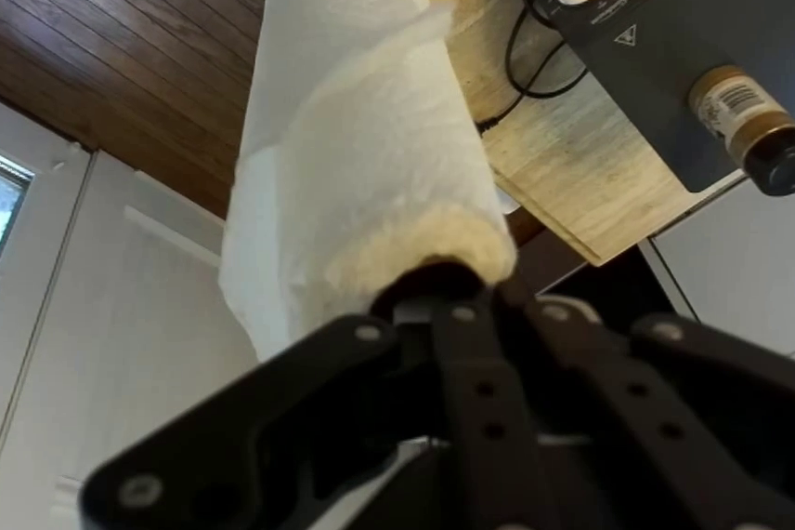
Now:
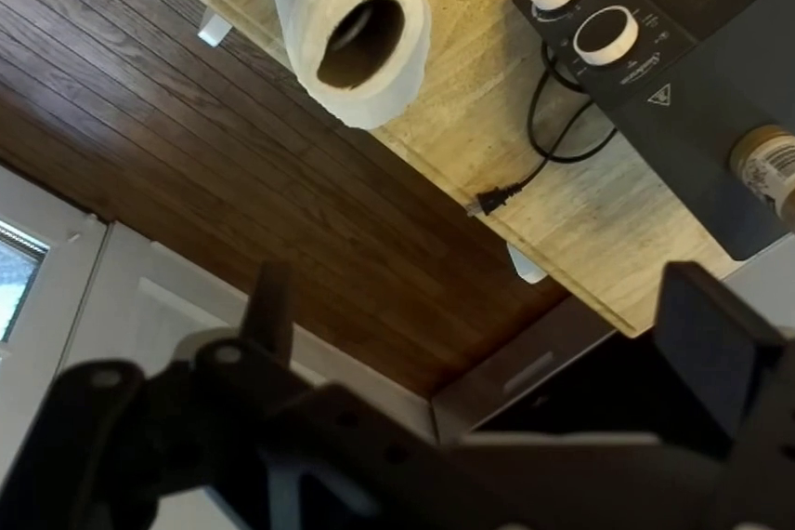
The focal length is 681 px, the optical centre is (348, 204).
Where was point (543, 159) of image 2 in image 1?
[519, 94]
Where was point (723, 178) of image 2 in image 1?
[681, 114]
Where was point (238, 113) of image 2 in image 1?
[221, 43]
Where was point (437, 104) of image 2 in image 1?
hidden
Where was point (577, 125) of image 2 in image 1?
[552, 63]
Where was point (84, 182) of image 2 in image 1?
[66, 110]
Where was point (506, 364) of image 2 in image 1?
hidden
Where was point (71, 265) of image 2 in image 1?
[57, 193]
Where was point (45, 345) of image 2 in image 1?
[34, 269]
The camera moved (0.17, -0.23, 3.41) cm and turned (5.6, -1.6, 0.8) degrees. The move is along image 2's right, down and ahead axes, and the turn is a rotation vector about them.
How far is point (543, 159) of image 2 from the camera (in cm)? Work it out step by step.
Match in image 1: (519, 94)
Lens distortion: small
Corrected for the turn = (519, 94) rotated by (-5.6, 1.6, -0.8) degrees = (536, 158)
Parallax in x = 536 - 543 = -7 px, too small to triangulate
Estimated depth ~ 73.1 cm
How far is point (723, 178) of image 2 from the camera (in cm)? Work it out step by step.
Match in image 1: (681, 114)
Lens distortion: small
Corrected for the turn = (681, 114) rotated by (-5.6, 1.6, -0.8) degrees = (701, 175)
Parallax in x = 701 - 723 = -22 px
Pixels from centre = 701 - 348 = 353 px
Depth = (focal length * move right - pixels from centre * move ahead) / parallax = (681 * 0.17 - 353 * 3.41) / (-22) = (115.77 - 1203.73) / (-22) = -1087.96 / (-22) = 49.5 cm
